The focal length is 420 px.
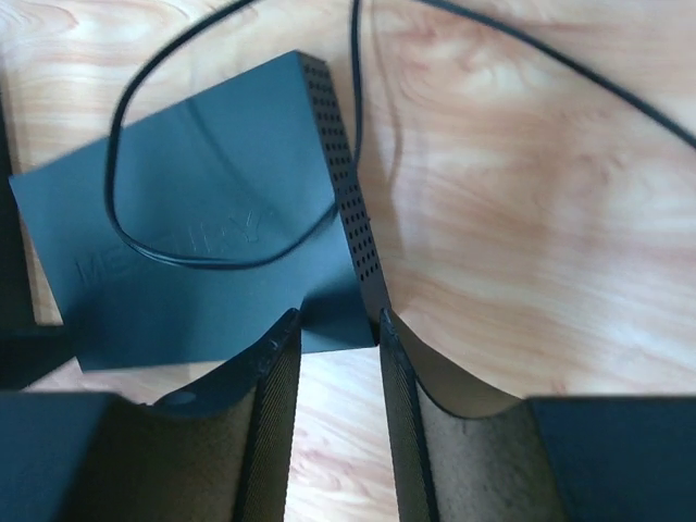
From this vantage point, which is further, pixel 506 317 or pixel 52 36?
pixel 52 36

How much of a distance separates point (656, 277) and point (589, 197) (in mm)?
32

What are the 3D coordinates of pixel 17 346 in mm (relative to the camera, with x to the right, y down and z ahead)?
(-153, 41, 195)

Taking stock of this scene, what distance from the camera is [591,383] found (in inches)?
5.67

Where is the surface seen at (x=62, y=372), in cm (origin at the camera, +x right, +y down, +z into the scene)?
(-17.3, 7.0, 25.6)

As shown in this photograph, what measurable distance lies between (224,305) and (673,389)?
158mm

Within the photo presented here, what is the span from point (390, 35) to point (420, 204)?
0.06m

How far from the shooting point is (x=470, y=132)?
138mm

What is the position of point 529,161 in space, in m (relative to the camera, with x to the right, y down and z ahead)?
(0.059, -0.031, 0.134)

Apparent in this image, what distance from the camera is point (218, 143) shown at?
0.485 ft

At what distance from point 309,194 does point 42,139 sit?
0.16m

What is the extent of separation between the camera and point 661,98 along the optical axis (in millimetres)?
118

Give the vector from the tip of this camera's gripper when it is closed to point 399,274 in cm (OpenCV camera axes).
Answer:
(2.2, -1.4, 1.1)

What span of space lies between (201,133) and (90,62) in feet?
0.29

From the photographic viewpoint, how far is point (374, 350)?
0.17 metres

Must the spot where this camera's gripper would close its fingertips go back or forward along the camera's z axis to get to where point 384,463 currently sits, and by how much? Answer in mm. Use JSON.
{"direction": "forward", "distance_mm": 36}

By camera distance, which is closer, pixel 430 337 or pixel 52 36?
pixel 430 337

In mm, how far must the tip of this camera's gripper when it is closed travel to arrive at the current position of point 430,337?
38

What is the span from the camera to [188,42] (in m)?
0.17

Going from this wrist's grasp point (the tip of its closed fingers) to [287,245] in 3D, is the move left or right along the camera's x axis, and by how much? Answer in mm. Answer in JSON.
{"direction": "left", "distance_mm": 18}

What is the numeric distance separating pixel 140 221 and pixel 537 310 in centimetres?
15.3

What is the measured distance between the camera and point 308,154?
13.7cm

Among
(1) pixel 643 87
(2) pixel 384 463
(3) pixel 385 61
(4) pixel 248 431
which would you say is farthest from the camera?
(2) pixel 384 463

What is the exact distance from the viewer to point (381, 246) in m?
0.16

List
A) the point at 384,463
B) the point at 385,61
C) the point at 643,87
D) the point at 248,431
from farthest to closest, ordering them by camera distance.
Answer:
1. the point at 384,463
2. the point at 385,61
3. the point at 643,87
4. the point at 248,431

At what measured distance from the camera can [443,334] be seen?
15.9 cm
